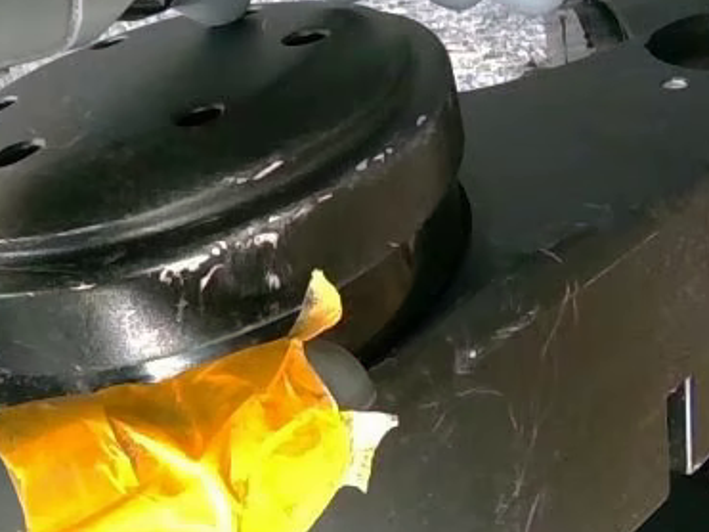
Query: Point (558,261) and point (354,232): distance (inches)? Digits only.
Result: 2
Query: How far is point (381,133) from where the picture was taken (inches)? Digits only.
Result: 6
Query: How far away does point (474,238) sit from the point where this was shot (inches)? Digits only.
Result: 7
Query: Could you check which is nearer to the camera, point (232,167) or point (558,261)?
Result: point (232,167)
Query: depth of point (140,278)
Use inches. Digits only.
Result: 5
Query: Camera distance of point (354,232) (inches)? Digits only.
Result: 5
